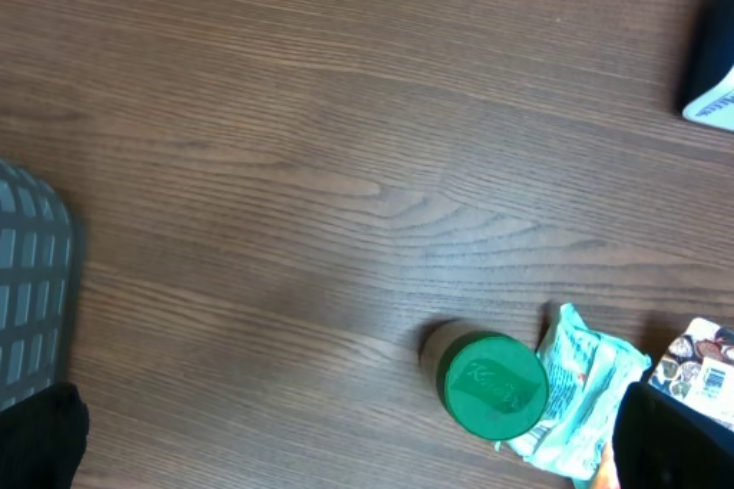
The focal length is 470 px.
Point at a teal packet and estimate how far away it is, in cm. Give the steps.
Position in the image: (594, 363)
Edge pixels: (537, 467), (605, 334)
Apparent size = √((605 − 537)² + (467 − 334)²) = 149 px
Real size ≈ 11.3 cm
Depth = focal length × real size / apparent size = 470 × 11.3 / 149 = 35.6 cm
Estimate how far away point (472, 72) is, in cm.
38.4
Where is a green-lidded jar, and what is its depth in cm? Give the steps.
Position in the image: (485, 373)
Edge pixels: (444, 405), (530, 348)
Apparent size = √((530 − 444)² + (405 − 348)²) = 103 px
Real size ≈ 6.5 cm
Depth = focal length × real size / apparent size = 470 × 6.5 / 103 = 29.7 cm
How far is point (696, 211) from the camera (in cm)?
37.3
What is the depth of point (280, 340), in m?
0.380
